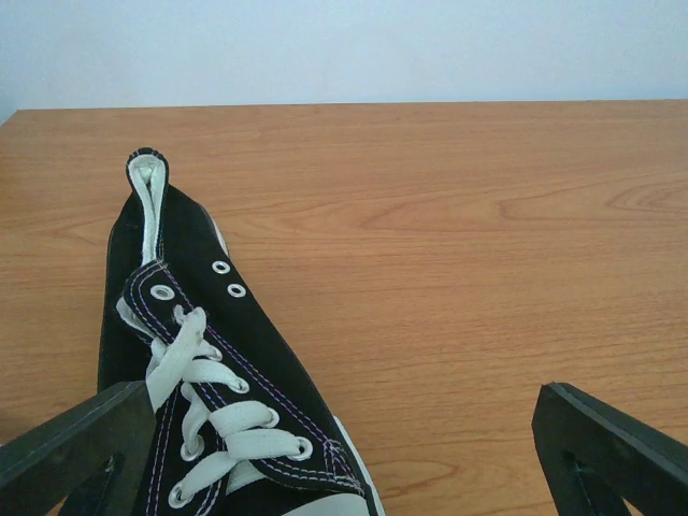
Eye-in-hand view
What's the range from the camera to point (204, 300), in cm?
Maybe 18.6 cm.
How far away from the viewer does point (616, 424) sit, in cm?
Close to 7.1 cm.
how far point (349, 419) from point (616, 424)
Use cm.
That's roughly 13.5 cm.
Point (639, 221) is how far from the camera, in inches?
Point (639, 221) sits about 12.4 in away.
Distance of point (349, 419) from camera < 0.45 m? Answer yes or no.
yes
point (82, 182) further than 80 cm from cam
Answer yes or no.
no
